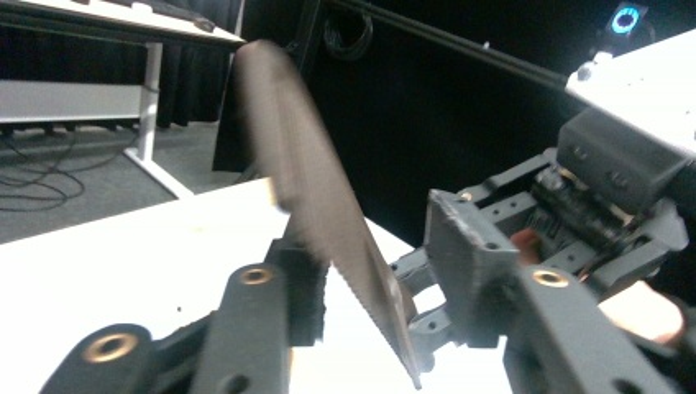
Q1. what is distance of the point at (201, 109) to the camera
Round it. Write numbers in words.
A1. Two hundred thirty-one centimetres

Q2. what is distance of the point at (375, 122) to the camera
Round it. Write numbers in words.
A2. One hundred forty-nine centimetres

Q3. what is distance of the point at (398, 96) to the camera
Round it. Write numbers in words.
A3. One hundred forty-one centimetres

Q4. what is distance of the point at (342, 100) to the camera
Round it. Write numbers in words.
A4. One hundred fifty-five centimetres

Q5. what is distance of the point at (174, 79) to the camera
Round it. Write numbers in words.
A5. Two hundred two centimetres

Q6. what is distance of the point at (253, 18) to the camera
Round it. Write numbers in words.
A6. One hundred forty-eight centimetres

Q7. Give the depth of the point at (532, 132) relative to the camera. Round it. Write numbers in words.
A7. One hundred twenty centimetres

Q8. Taking depth into account, what's the distance between the point at (375, 122) and the point at (174, 79)? Round it. Write numbers in words.
A8. One hundred twenty-seven centimetres

